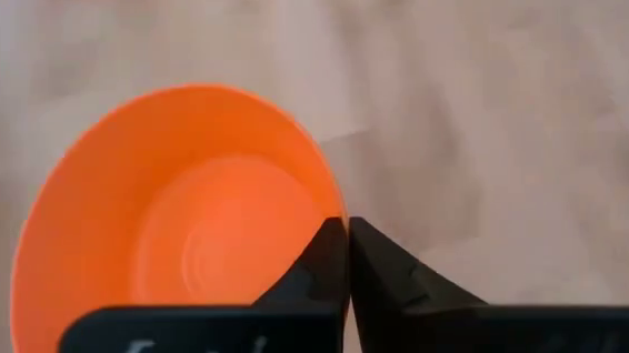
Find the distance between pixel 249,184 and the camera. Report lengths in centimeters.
15
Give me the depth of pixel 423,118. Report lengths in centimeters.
22
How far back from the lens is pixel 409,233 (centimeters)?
21
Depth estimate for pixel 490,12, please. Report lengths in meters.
0.23
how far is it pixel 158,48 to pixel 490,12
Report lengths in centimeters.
22
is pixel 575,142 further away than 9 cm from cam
yes
